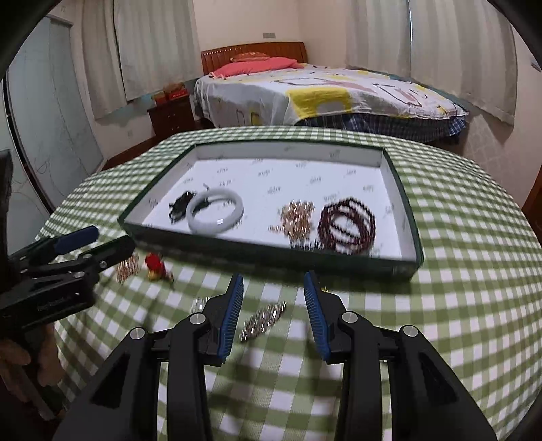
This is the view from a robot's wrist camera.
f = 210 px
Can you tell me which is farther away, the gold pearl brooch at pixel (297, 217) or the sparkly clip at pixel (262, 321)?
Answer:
That's the gold pearl brooch.
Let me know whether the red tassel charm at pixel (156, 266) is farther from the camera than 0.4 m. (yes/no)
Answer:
no
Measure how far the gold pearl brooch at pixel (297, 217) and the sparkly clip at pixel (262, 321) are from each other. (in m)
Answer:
About 0.106 m, straight-line.
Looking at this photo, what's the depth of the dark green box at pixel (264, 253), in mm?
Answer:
Maybe 171 mm.
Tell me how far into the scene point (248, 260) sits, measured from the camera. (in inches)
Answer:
It's roughly 7.4 in from the lens.
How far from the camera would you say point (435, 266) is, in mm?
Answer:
Somewhere near 163 mm.
